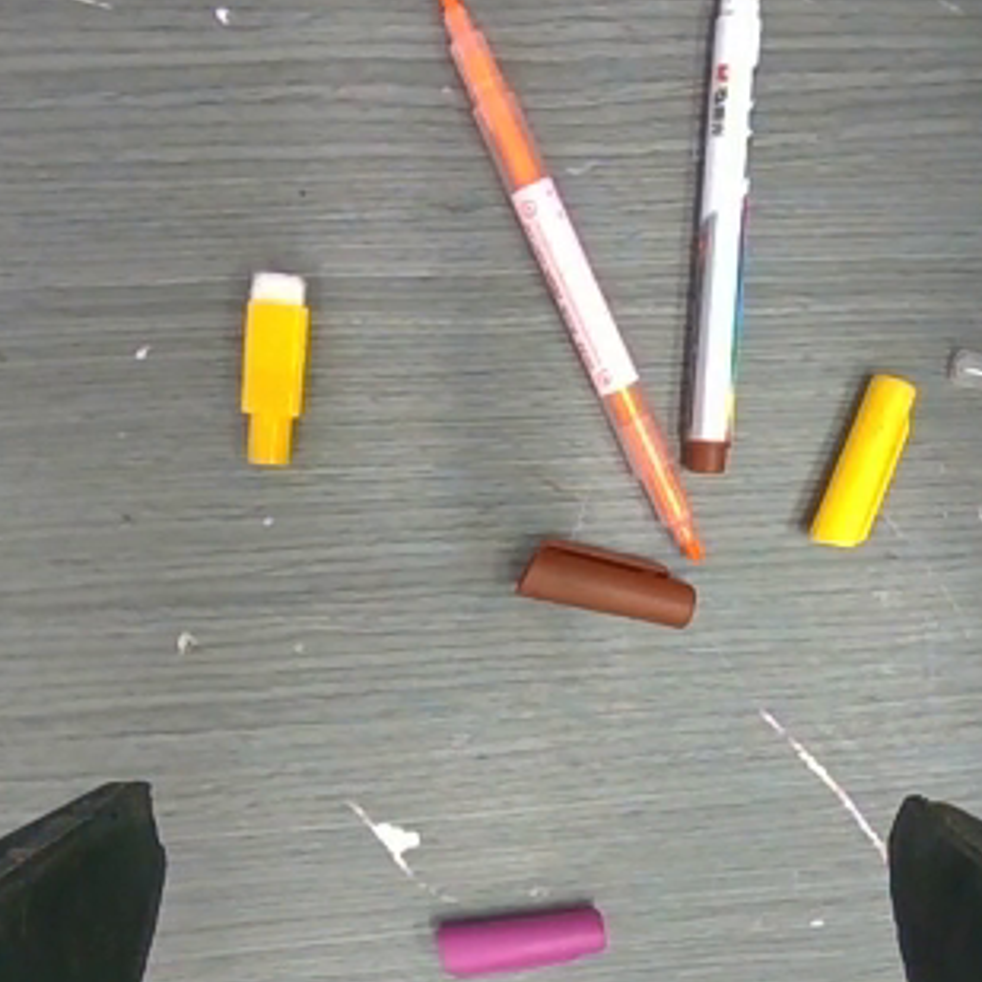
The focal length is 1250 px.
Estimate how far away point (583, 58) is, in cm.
27.4
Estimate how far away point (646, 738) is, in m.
0.310
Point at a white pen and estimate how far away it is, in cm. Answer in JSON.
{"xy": [735, 49], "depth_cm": 27.2}
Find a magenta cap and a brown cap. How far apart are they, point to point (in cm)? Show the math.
Magenta cap: at (494, 945), depth ≈ 30.6 cm
Brown cap: at (573, 573), depth ≈ 28.8 cm
Offset across the image ≈ 9.2 cm
Depth offset = 30.6 - 28.8 = 1.8 cm
Distance = sqrt(offset across the image^2 + depth offset^2) = sqrt(9.2^2 + 1.8^2) = 9.4 cm
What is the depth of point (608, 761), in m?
0.310
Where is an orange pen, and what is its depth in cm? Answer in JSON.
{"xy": [500, 125], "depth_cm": 26.9}
